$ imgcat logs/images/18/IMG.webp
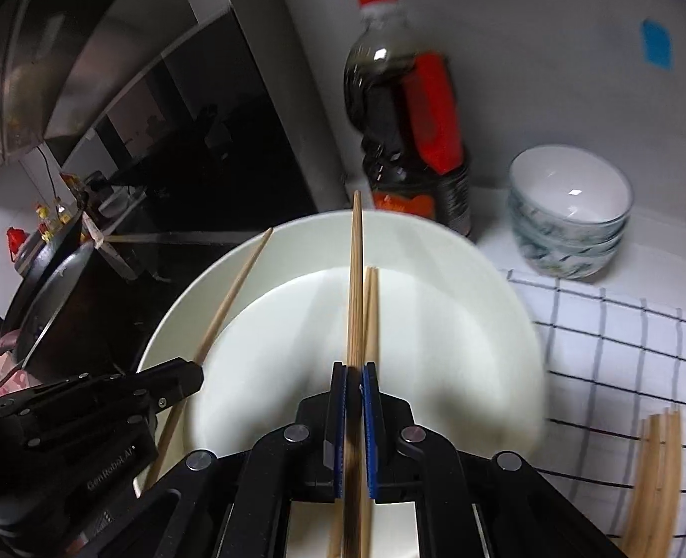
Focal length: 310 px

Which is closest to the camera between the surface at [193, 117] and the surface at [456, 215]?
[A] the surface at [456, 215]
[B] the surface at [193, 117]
[A] the surface at [456, 215]

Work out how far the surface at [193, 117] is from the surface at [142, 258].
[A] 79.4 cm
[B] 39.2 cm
[B] 39.2 cm

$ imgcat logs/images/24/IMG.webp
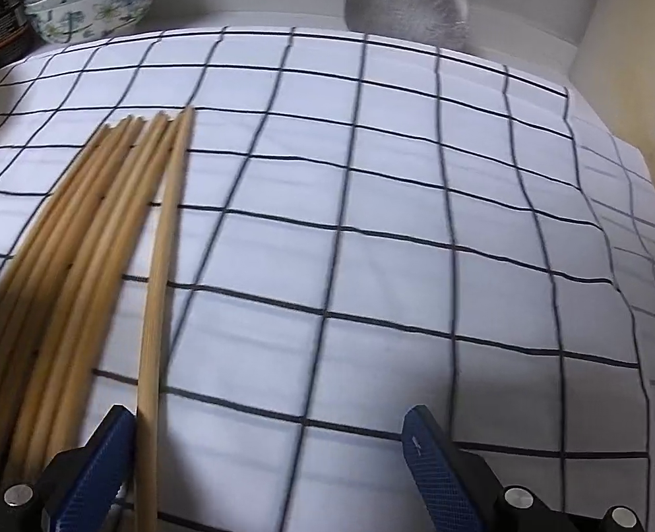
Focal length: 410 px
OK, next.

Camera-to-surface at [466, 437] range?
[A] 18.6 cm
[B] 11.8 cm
[B] 11.8 cm

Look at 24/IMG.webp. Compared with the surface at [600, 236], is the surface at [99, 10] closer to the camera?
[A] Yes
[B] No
[B] No

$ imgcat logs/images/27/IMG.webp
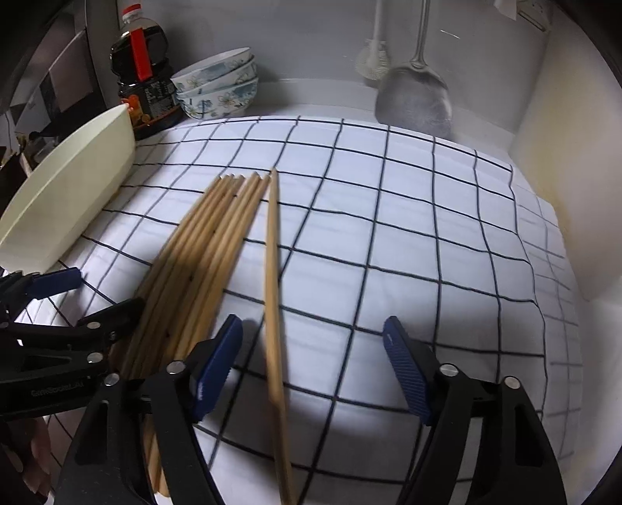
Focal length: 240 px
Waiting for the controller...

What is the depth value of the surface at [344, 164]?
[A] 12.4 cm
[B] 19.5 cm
[B] 19.5 cm

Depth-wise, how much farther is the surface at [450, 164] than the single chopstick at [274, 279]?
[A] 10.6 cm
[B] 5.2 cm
[B] 5.2 cm

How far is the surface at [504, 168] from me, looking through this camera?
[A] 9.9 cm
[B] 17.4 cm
[B] 17.4 cm

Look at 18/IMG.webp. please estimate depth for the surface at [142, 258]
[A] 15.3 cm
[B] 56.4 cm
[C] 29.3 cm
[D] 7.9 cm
[B] 56.4 cm

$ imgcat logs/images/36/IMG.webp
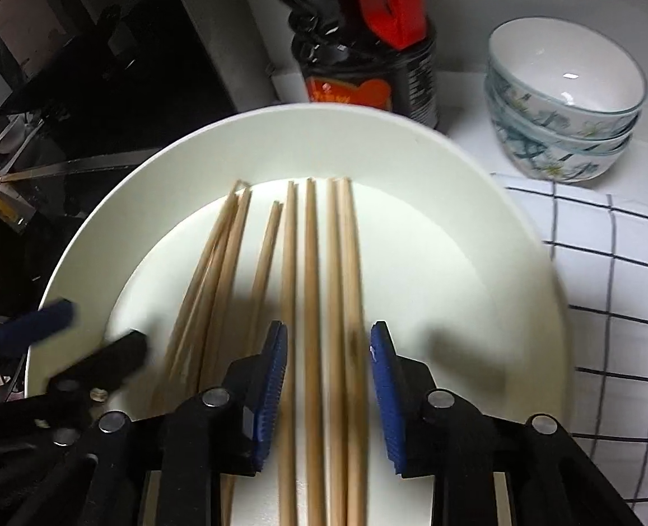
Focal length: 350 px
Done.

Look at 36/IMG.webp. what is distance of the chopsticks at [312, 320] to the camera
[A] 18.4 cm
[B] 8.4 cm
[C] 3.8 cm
[A] 18.4 cm

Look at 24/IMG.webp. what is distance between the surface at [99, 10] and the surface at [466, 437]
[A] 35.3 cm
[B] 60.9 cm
[A] 35.3 cm

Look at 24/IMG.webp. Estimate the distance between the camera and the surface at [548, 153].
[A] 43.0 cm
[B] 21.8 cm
[B] 21.8 cm

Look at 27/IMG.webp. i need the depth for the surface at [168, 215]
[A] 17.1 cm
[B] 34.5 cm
[A] 17.1 cm

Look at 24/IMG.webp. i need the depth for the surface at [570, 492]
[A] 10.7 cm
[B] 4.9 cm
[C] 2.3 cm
[A] 10.7 cm

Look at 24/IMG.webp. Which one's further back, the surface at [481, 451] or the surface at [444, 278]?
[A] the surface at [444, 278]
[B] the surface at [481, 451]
[A] the surface at [444, 278]

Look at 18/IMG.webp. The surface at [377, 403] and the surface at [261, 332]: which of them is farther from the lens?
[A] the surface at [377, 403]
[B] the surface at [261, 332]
[B] the surface at [261, 332]

